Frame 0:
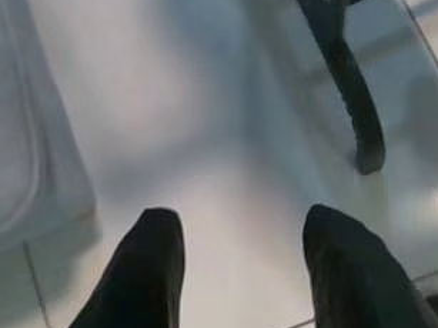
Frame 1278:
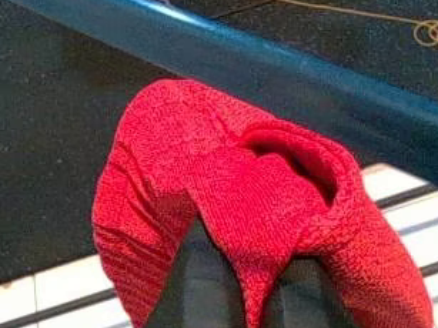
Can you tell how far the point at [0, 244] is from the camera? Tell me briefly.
93.1 centimeters from the camera.
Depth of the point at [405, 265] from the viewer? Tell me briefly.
Roughly 8.8 centimeters.
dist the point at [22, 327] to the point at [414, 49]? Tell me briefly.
approx 78.8 centimeters
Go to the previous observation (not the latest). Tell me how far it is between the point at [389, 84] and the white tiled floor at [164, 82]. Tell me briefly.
About 26.8 centimeters.
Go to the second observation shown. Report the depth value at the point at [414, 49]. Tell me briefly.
About 102.2 centimeters.
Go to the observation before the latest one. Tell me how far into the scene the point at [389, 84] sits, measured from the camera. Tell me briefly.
About 66.1 centimeters from the camera.
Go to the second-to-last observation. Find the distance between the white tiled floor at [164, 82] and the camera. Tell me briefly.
Estimated at 72.8 centimeters.
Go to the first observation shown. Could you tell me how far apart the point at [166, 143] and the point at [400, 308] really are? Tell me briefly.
My estimate is 64.8 centimeters.
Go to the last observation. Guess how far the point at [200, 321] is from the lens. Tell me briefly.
Looks like 6.5 centimeters.
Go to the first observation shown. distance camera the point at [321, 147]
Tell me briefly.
It's about 66.4 centimeters away.
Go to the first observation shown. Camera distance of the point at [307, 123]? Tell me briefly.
67.2 centimeters or so.
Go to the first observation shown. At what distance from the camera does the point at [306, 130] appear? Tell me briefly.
I'd say 67.2 centimeters.
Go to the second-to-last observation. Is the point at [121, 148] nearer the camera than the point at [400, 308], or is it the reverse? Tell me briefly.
The point at [400, 308] is in front.
